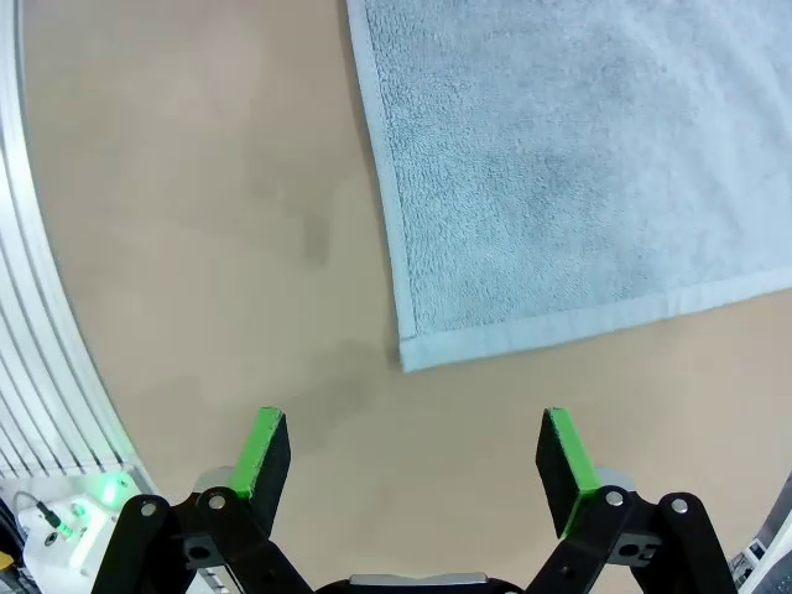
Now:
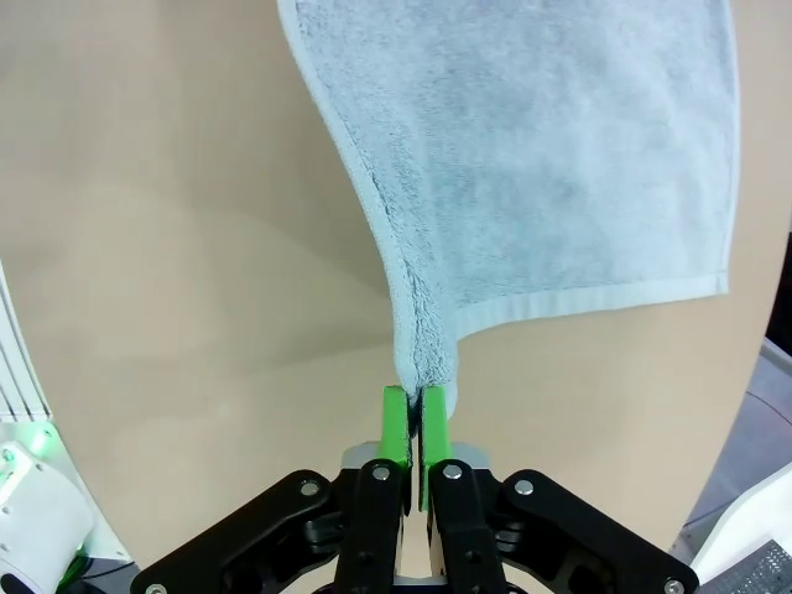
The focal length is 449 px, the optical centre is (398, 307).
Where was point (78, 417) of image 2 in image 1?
[187, 477]
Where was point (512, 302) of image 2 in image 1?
[667, 300]
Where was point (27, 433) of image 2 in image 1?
[98, 485]
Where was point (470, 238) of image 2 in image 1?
[634, 237]
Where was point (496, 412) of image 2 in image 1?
[644, 413]
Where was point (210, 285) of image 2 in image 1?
[363, 312]
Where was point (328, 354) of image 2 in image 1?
[493, 376]
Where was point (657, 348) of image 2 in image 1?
[774, 331]
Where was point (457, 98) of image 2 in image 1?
[618, 90]
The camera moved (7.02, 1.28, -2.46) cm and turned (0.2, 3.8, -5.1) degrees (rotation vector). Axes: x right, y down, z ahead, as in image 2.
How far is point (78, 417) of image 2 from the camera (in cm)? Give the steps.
Match in image 1: (187, 477)
Lens distortion: too large to triangulate
Depth ≈ 24.1 cm
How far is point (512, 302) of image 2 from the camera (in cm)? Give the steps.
Match in image 1: (667, 300)
Lens distortion: too large to triangulate
Depth ≈ 25.9 cm
